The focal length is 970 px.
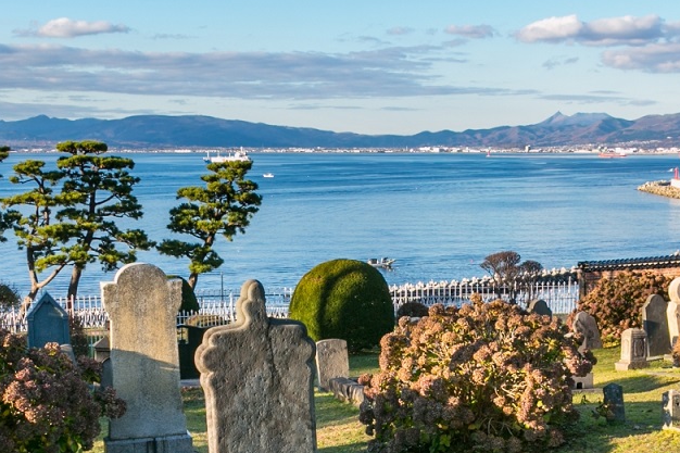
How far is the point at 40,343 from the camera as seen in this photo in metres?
14.8

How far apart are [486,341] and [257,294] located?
475 centimetres

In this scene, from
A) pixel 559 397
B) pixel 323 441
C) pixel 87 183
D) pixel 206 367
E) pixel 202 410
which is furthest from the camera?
pixel 87 183

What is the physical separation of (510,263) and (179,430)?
24.0 m

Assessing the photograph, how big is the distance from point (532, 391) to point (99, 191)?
25.7 meters

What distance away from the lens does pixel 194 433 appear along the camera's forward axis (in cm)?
1391

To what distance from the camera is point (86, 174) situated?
32.8m

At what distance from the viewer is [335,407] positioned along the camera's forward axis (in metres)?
15.4

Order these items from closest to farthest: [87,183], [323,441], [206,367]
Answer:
[206,367]
[323,441]
[87,183]

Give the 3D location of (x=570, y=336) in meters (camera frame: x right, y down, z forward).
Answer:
(2.82, 1.36, 11.91)

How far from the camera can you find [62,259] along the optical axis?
3232cm

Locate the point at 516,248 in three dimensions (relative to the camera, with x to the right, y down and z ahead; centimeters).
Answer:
(1049, 143, 5849)

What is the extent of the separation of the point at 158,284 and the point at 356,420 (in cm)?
425

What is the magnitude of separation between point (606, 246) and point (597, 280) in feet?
120

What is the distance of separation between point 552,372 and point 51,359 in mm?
5506

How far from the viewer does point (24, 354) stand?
9552 mm

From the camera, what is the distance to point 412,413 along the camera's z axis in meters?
10.8

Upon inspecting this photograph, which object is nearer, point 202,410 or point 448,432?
point 448,432

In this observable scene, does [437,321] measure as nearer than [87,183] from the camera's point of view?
Yes

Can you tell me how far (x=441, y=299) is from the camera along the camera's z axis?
30.8 m

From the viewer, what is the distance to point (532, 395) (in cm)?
1048

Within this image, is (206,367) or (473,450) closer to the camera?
(206,367)

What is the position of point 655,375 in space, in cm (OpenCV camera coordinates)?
(510, 243, 1567)
